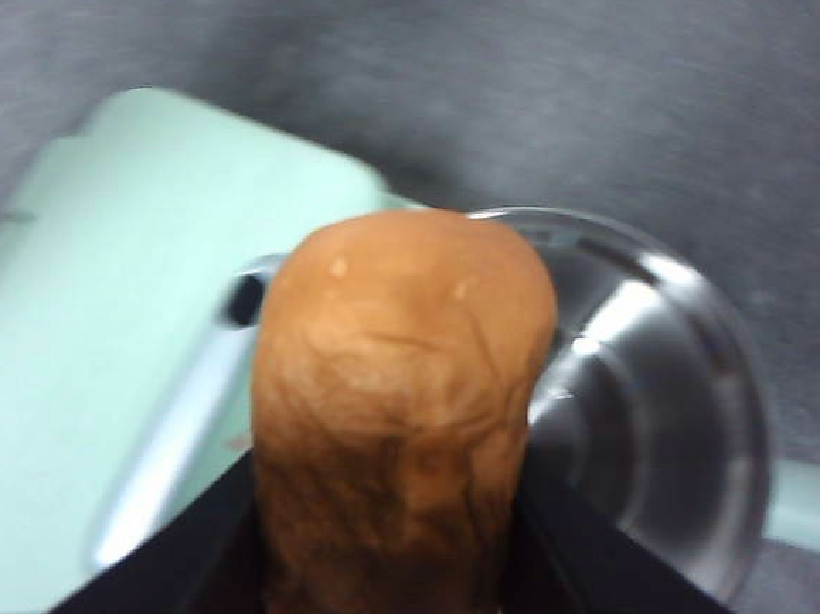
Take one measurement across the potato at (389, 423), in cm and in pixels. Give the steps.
True size ≈ 3.6 cm
Edges: (251, 423), (526, 423)
Apparent size = 526 - 251 = 275 px
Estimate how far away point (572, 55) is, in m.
0.403
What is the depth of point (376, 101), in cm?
41.0
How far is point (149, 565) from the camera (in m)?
0.076
